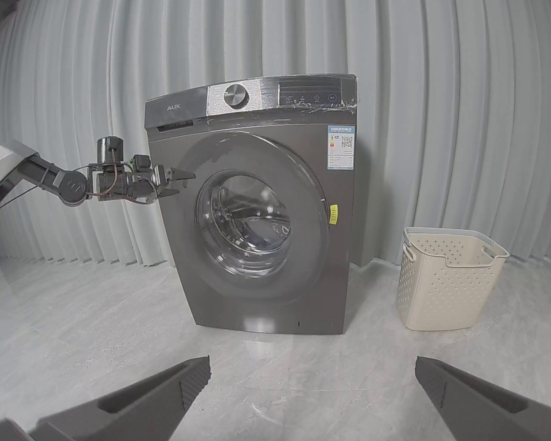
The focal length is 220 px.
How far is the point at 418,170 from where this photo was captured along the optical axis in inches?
39.06

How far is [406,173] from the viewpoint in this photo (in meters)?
1.017

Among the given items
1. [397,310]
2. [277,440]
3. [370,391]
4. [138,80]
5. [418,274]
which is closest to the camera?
[277,440]

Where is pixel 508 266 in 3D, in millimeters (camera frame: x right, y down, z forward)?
(1521, 258, 971)

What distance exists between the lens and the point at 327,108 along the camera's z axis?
50.4cm

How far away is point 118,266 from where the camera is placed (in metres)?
1.461

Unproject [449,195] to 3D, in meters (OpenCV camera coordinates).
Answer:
(0.939, -0.164, 1.004)

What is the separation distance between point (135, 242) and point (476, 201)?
2.113 m

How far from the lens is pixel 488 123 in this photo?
0.827m

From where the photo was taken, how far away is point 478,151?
0.876 m

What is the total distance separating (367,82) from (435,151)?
0.481m

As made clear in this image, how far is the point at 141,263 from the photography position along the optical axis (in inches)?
55.41

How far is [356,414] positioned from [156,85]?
5.483ft

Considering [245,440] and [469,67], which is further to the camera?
[469,67]

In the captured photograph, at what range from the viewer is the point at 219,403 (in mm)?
534

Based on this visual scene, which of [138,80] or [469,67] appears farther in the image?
[138,80]

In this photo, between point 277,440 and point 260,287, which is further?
point 260,287

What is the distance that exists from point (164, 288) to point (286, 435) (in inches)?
39.02

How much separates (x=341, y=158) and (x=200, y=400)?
81.2cm

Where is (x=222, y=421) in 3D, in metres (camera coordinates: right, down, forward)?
(-0.171, 0.557, 0.478)

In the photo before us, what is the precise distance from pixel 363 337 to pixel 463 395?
81.6cm

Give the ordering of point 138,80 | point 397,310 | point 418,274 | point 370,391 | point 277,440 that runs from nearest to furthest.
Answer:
point 277,440 → point 370,391 → point 418,274 → point 397,310 → point 138,80

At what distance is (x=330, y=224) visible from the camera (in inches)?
23.81
